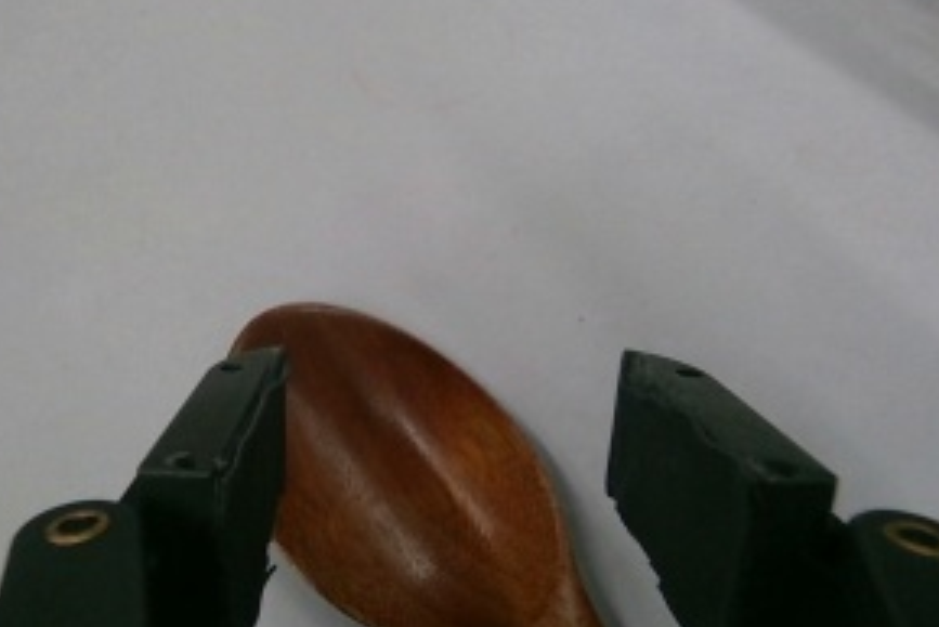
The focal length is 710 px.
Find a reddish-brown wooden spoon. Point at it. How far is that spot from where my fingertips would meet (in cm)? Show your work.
Where the fingertips would meet: pixel (434, 402), depth ~ 11.2 cm
Reddish-brown wooden spoon: pixel (424, 495), depth ~ 9.6 cm
Ahead = object depth - fingertip depth = 9.6 - 11.2 = -1.6 cm
Right of the fingertips ~ -0.3 cm
Down from the fingertips ~ 1.2 cm
Distance = sqrt(ahead**2 + right**2 + down**2) = sqrt((-1.6)**2 + (-0.3)**2 + 1.2**2) = 2.0 cm
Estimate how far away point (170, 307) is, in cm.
14.5
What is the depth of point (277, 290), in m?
0.143
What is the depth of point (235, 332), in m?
0.140
